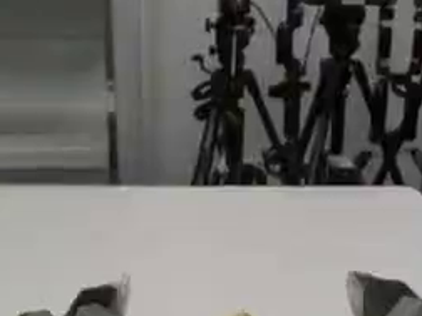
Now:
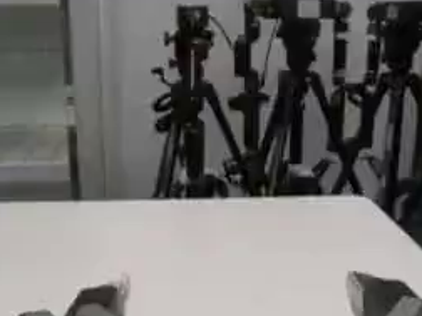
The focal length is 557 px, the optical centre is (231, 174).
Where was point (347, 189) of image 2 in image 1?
[388, 182]
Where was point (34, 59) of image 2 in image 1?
[75, 45]
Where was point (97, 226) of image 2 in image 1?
[134, 211]
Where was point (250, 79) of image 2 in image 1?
[291, 67]
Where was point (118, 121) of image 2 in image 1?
[156, 108]
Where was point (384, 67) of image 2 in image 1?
out of view
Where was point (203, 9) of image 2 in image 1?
out of view
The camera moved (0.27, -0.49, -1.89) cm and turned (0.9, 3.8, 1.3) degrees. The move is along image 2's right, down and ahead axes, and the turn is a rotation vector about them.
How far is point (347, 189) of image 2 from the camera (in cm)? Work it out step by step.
In image 1: (388, 182)
Lens distortion: small
With the camera's turn undone = (388, 182) rotated by (-0.9, -3.8, -1.3) degrees = (349, 187)
Shift in x = 349 - 347 = 2 px, too small to triangulate
Depth by eye ~ 148.5 cm
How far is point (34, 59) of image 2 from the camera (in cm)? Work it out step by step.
In image 1: (75, 45)
Lens distortion: small
With the camera's turn undone = (75, 45) rotated by (-0.9, -3.8, -1.3) degrees = (32, 56)
Shift in y = 56 - 59 = -3 px, too small to triangulate
Depth by eye ~ 148.1 cm
